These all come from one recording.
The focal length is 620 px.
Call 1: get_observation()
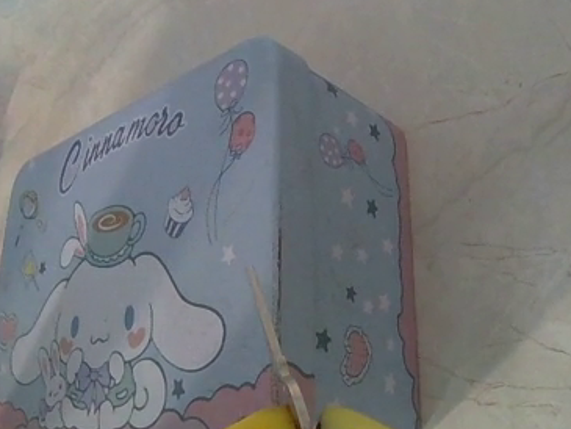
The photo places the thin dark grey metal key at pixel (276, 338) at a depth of 15 cm.
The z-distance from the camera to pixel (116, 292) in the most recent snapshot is 21 cm.
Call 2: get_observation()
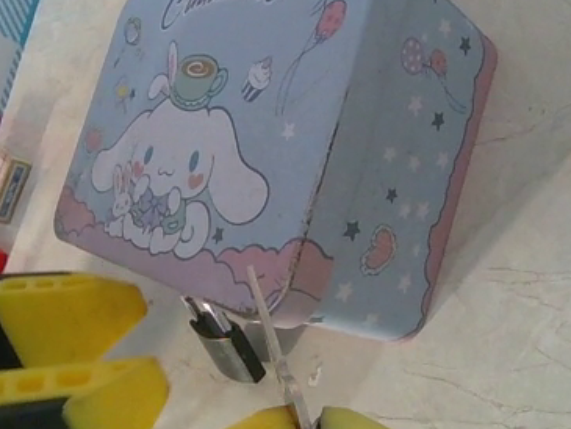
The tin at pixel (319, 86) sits 19 cm from the camera.
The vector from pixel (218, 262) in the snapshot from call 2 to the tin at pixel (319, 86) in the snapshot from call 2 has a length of 6 cm.
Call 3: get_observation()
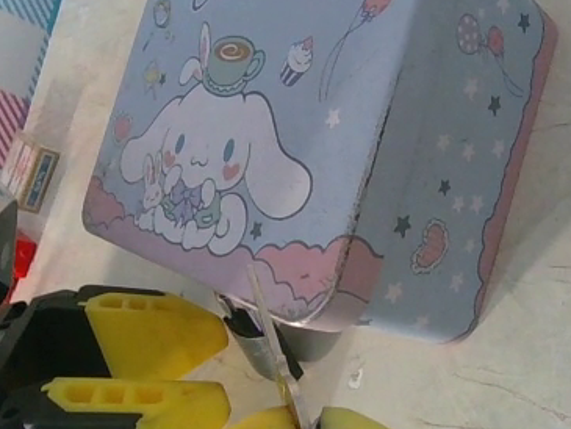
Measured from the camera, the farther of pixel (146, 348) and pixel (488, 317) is pixel (146, 348).
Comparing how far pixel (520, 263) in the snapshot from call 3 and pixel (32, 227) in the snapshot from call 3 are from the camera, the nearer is pixel (520, 263) in the snapshot from call 3.
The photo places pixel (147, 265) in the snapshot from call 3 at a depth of 38 cm.
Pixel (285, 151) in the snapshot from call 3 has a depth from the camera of 19 cm.
